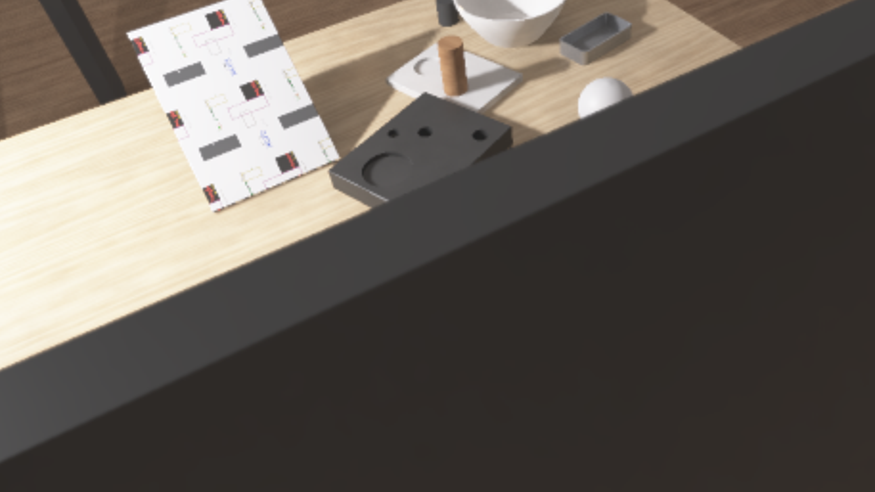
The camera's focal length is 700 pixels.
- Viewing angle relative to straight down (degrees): 42°
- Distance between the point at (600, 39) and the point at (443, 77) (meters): 0.208 m
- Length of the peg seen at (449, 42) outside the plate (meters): 0.060 m
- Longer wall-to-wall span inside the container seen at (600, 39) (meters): 0.078 m
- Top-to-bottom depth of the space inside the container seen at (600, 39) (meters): 0.016 m
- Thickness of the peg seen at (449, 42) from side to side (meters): 0.027 m
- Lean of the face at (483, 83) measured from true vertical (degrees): 90°
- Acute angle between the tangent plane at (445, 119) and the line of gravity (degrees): 90°
